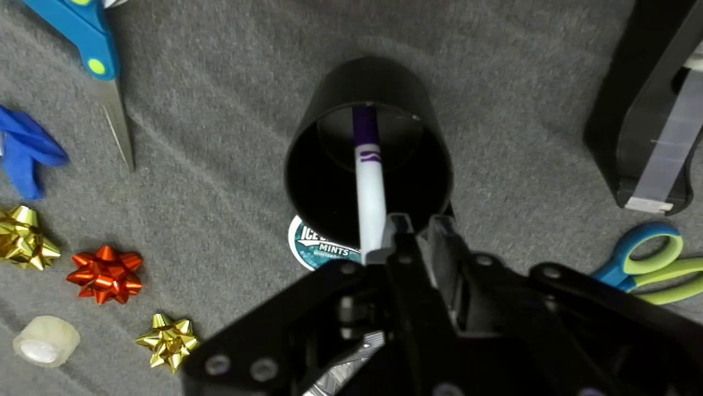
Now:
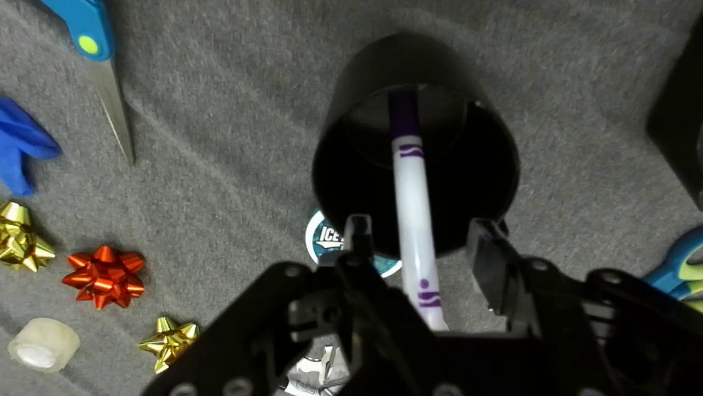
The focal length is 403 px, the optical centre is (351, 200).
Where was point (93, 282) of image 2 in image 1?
[95, 280]
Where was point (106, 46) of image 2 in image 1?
[112, 67]
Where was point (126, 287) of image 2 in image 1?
[125, 284]
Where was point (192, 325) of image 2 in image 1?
[185, 321]
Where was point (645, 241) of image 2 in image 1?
[593, 239]
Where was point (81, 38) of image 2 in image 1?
[90, 61]
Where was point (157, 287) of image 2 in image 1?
[154, 285]
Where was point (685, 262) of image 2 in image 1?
[628, 257]
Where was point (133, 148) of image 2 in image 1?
[133, 156]
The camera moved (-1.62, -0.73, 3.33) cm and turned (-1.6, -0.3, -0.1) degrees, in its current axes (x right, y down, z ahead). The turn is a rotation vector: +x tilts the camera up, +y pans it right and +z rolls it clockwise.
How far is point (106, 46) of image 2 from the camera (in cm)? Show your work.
In image 1: (112, 67)
Lens distortion: small
With the camera's turn undone = (112, 67) rotated by (1.6, 0.3, 0.1) degrees = (113, 54)
Shift in y = 54 - 46 = 8 px, too small to triangulate
Depth by eye ≈ 22.5 cm
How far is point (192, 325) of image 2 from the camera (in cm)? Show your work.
In image 1: (185, 321)
Lens distortion: small
With the camera's turn undone = (185, 321) rotated by (1.6, 0.3, 0.1) degrees = (189, 308)
Shift in y = 308 - 325 = -17 px
Pixels from centre = 308 - 200 = 108 px
Depth = (focal length · move down - pixels from centre · move ahead) / shift = (403 · (-0.73) - 108 · 3.33) / (-17) = (-294.19 - 359.64) / (-17) = -653.83 / (-17) = 38.5 cm
